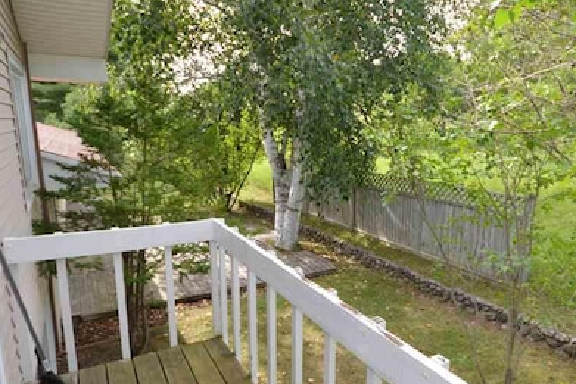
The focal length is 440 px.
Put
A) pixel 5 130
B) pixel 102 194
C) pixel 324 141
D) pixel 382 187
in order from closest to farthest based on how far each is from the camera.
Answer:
1. pixel 5 130
2. pixel 102 194
3. pixel 324 141
4. pixel 382 187

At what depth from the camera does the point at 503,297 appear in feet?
18.9

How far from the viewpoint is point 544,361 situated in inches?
178

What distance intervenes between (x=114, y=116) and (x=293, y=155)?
3390 millimetres

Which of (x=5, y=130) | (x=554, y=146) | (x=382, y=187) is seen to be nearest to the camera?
(x=554, y=146)

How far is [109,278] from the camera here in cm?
840

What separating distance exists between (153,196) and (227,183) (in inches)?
243

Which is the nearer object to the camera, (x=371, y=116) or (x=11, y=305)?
(x=11, y=305)

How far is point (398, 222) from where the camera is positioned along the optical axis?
8.49m

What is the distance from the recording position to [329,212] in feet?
35.7

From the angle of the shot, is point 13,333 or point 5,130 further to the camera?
point 5,130

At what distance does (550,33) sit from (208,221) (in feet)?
9.05

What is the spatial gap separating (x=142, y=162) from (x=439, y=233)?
4.98 m

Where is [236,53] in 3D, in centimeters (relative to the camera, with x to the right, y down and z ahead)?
(-75, -213, 708)

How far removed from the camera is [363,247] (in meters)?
8.63

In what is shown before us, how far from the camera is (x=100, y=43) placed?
20.6ft

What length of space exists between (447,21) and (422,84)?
1.63 meters

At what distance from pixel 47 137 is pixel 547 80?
13681 millimetres

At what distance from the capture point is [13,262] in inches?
108

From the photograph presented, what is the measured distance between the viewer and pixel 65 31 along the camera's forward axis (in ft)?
19.1

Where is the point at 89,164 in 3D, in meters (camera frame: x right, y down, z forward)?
(-2.04, -0.28, 4.91)

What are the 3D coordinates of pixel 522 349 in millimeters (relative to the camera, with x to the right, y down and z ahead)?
(1965, 1320, 3426)

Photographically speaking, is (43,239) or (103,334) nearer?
(43,239)
